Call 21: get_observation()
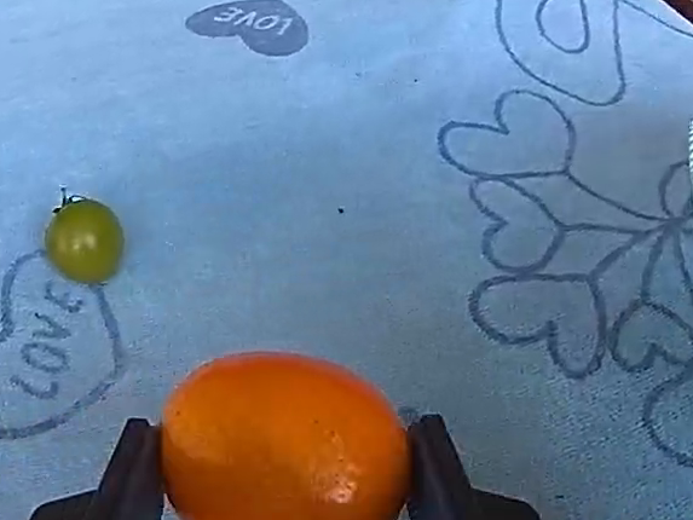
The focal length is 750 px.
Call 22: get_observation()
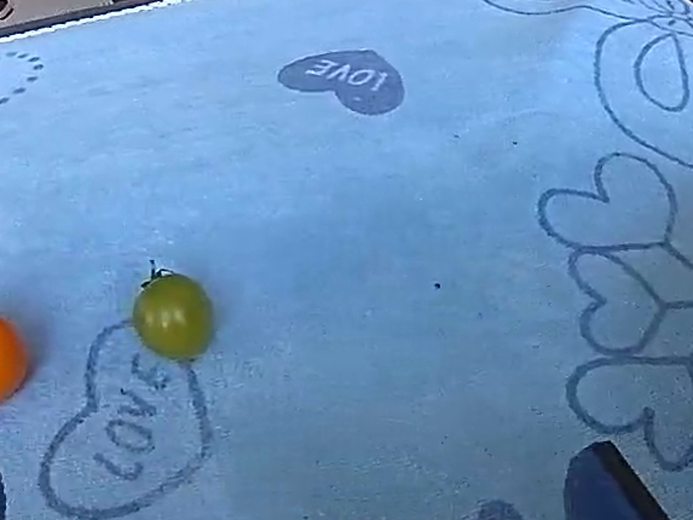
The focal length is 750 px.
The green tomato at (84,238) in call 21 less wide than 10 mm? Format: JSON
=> {"answer": false}
